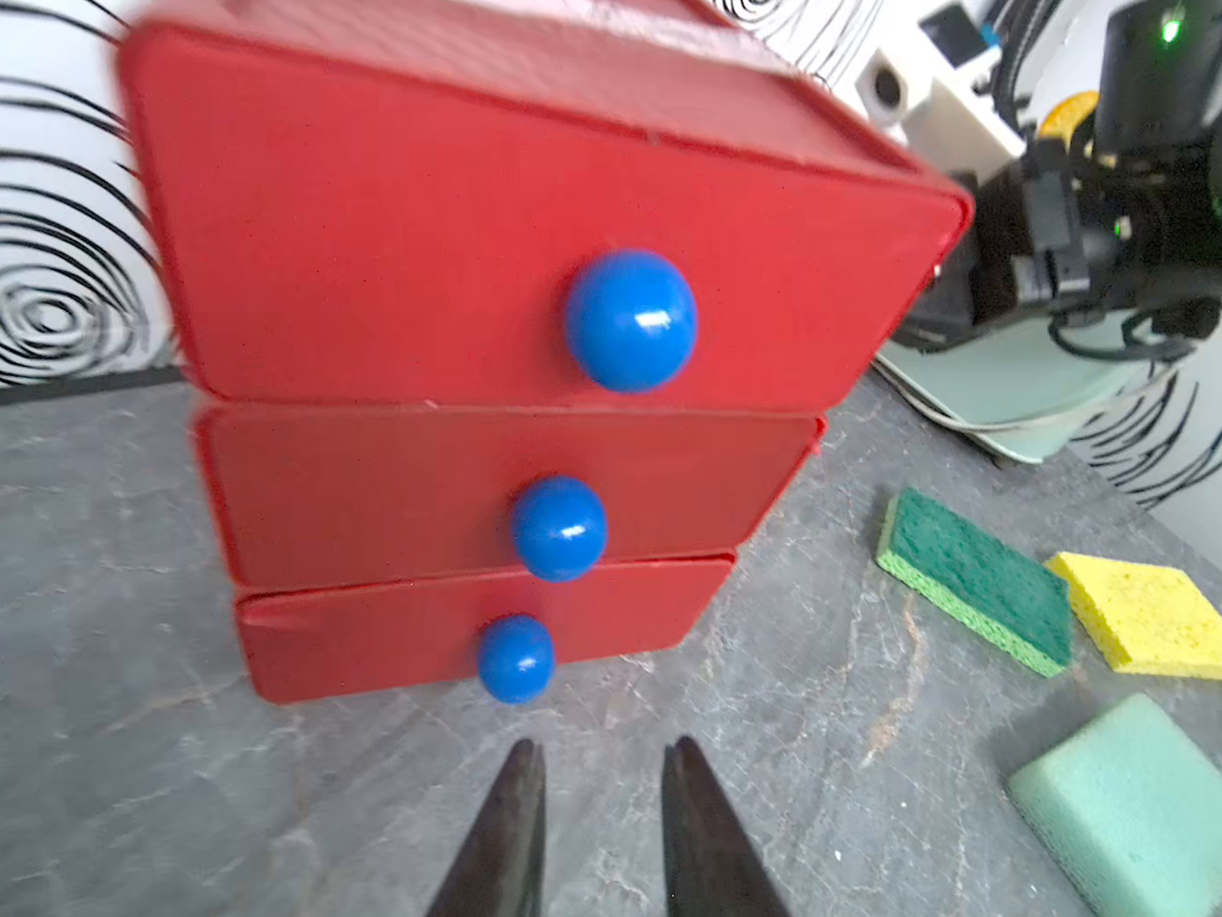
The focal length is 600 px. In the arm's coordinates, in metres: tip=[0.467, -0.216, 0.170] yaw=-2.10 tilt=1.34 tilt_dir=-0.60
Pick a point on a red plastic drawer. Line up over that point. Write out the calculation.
Red plastic drawer: at (349, 494)
Spot straight below the gripper: below the image
Error right in the image ≈ -0.061 m
Error up in the image ≈ 0.073 m
Image right, in the arm's axes = (cos(yaw), sin(yaw)) = (cos(-2.10), sin(-2.10)) = (-0.505, -0.863)
Image up, in the arm's axes = (-sin(yaw), cos(yaw)) = (0.863, -0.505)
Move = error right × image right + error up × image up = -0.061 × (-0.505, -0.863) + 0.073 × (0.863, -0.505) = (0.094, 0.016) m
Goal = tip + move = (0.467, -0.216) + (0.094, 0.016) = (0.561, -0.200) m
Length of the move = √(0.094² + 0.016²) = 0.095 m
Lined up before the move (within 0.02 m)? 0.095 ≥ 0.02, so no
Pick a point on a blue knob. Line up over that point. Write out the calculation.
Blue knob: at (633, 301)
Spot straight below the gripper: below the image
Error right in the image ≈ -0.004 m
Error up in the image ≈ 0.071 m
Image right, in the arm's axes = (cos(yaw), sin(yaw)) = (cos(-2.10), sin(-2.10)) = (-0.505, -0.863)
Image up, in the arm's axes = (-sin(yaw), cos(yaw)) = (0.863, -0.505)
Move = error right × image right + error up × image up = -0.004 × (-0.505, -0.863) + 0.071 × (0.863, -0.505) = (0.063, -0.032) m
Goal = tip + move = (0.467, -0.216) + (0.063, -0.032) = (0.530, -0.248) m
Length of the move = √(0.063² + (-0.032)²) = 0.071 m
Lined up before the move (within 0.02 m)? 0.071 ≥ 0.02, so no
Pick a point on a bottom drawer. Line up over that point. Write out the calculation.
Bottom drawer: at (361, 638)
Spot straight below the gripper: below the image
Error right in the image ≈ -0.057 m
Error up in the image ≈ 0.076 m
Image right, in the arm's axes = (cos(yaw), sin(yaw)) = (cos(-2.10), sin(-2.10)) = (-0.505, -0.863)
Image up, in the arm's axes = (-sin(yaw), cos(yaw)) = (0.863, -0.505)
Move = error right × image right + error up × image up = -0.057 × (-0.505, -0.863) + 0.076 × (0.863, -0.505) = (0.094, 0.011) m
Goal = tip + move = (0.467, -0.216) + (0.094, 0.011) = (0.561, -0.205) m
Length of the move = √(0.094² + 0.011²) = 0.095 m
Lined up before the move (within 0.02 m)? 0.095 ≥ 0.02, so no
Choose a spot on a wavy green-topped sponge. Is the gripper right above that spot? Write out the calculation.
Wavy green-topped sponge: at (1000, 594)
Spot straight below the gripper: below the image
Error right in the image ≈ 0.296 m
Error up in the image ≈ 0.175 m
Image right, in the arm's axes = (cos(yaw), sin(yaw)) = (cos(-2.10), sin(-2.10)) = (-0.505, -0.863)
Image up, in the arm's axes = (-sin(yaw), cos(yaw)) = (0.863, -0.505)
Move = error right × image right + error up × image up = 0.296 × (-0.505, -0.863) + 0.175 × (0.863, -0.505) = (0.002, -0.344) m
Goal = tip + move = (0.467, -0.216) + (0.002, -0.344) = (0.469, -0.560) m
Length of the move = √(0.002² + (-0.344)²) = 0.344 m
Lined up (within 0.02 m)? 0.344 ≥ 0.02, so no
